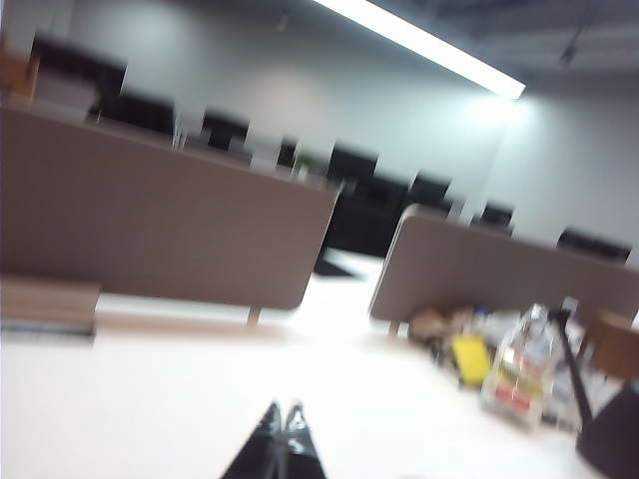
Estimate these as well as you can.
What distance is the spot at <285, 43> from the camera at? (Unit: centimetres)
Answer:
Around 518.7 centimetres.
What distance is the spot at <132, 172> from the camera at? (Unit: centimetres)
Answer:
Around 78.8 centimetres.
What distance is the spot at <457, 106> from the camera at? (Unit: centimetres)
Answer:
Around 580.9 centimetres.
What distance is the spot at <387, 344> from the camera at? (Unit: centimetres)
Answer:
Around 111.0 centimetres.
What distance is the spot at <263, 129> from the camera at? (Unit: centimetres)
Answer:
Around 532.8 centimetres.
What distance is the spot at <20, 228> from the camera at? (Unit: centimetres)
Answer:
Around 74.3 centimetres.
